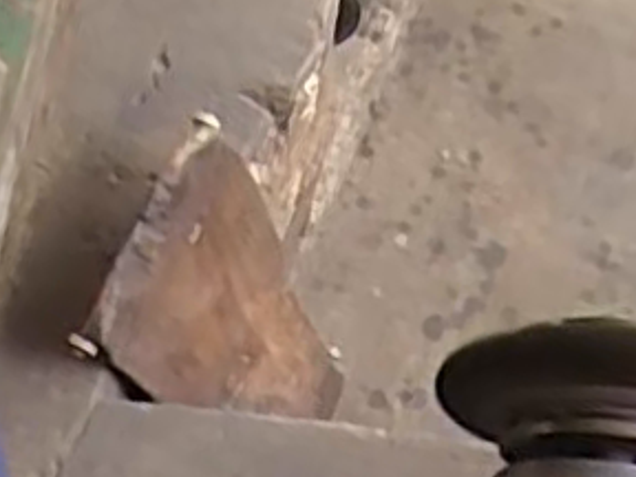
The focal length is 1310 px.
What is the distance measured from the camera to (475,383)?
0.457 meters

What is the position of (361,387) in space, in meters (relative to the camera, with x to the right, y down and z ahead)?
(0.072, 0.252, 2.207)

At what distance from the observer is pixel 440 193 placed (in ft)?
7.916

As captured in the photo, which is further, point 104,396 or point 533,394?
point 104,396

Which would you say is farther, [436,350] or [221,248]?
[436,350]

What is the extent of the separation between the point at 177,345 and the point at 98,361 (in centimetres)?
11.5

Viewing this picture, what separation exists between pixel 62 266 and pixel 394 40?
3.685 feet

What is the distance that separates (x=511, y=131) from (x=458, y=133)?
9.9cm

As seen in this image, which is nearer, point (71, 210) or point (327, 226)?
point (71, 210)

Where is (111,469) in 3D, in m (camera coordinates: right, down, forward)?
(-0.221, 0.247, 1.375)

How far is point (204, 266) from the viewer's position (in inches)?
58.22

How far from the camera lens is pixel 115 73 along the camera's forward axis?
1572 mm

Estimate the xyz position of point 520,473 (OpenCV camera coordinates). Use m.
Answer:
(0.067, 0.079, 0.441)

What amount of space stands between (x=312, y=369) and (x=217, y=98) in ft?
1.773

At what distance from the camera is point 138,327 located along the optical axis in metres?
1.390

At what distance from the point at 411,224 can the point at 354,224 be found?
0.105 meters

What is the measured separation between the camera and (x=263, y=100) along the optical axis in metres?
1.582

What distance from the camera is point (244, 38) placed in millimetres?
1578

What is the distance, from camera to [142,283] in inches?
53.55

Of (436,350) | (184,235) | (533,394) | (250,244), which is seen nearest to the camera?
(533,394)

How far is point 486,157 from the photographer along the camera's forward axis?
2.488 m

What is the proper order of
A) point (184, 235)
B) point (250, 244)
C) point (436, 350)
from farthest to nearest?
point (436, 350) → point (250, 244) → point (184, 235)

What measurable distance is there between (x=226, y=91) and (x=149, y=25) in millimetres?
136
